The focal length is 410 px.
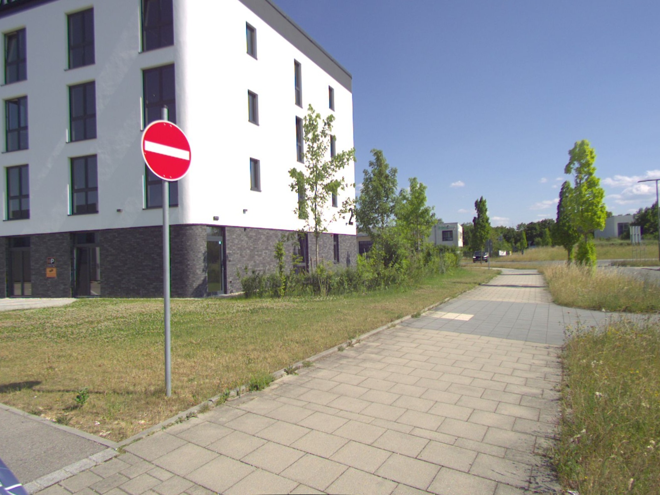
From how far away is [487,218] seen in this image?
47766 millimetres

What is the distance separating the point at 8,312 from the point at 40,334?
24.4 feet

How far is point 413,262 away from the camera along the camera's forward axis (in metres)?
18.5

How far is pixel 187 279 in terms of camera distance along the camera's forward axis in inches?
626

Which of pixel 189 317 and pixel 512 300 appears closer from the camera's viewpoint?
pixel 189 317

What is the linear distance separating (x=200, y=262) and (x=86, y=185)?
671 centimetres

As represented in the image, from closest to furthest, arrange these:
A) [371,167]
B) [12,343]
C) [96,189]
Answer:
[12,343] < [96,189] < [371,167]

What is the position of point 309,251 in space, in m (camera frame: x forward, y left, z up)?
(24.02, 1.21, -0.20)

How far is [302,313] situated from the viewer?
965 centimetres

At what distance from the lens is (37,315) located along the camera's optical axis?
464 inches

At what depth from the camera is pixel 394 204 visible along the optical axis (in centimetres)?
2054

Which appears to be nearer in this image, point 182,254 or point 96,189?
point 182,254

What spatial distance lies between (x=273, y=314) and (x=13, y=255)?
55.5ft

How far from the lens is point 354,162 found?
15.1 metres

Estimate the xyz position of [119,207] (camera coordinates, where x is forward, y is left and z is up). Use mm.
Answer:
(16827, 8846, 1622)

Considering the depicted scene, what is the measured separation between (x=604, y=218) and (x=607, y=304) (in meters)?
8.32

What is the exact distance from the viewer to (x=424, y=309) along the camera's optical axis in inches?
405

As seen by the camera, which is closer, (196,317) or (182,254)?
(196,317)

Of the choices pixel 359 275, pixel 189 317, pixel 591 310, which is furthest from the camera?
pixel 359 275

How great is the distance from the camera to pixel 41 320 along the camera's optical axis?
1080cm

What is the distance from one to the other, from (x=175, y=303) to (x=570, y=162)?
17.0 meters

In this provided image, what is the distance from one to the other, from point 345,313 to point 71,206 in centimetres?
1494

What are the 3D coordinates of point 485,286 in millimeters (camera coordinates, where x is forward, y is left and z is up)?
(18910, -6953, -1696)
